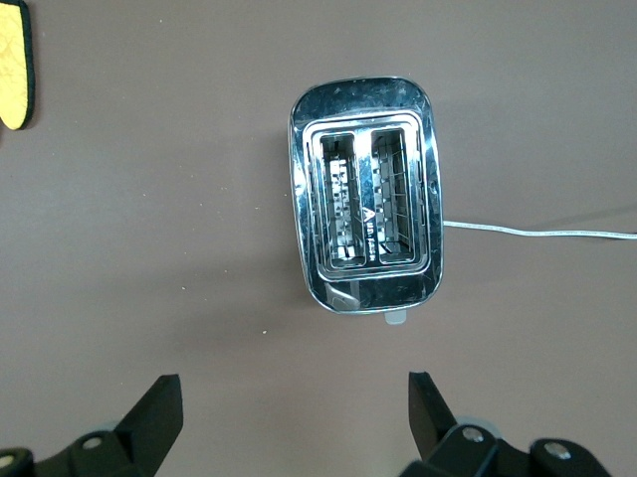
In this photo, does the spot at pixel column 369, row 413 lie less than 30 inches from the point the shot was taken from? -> yep
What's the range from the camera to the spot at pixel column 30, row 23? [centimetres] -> approx. 56.7 centimetres
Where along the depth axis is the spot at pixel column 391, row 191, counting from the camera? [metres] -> approx. 0.464 metres
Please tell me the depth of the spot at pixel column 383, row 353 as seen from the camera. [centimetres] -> approx. 60.9 centimetres
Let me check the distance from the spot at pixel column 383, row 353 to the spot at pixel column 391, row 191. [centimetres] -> approx. 27.9 centimetres
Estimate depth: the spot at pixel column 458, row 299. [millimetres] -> approx. 594 millimetres
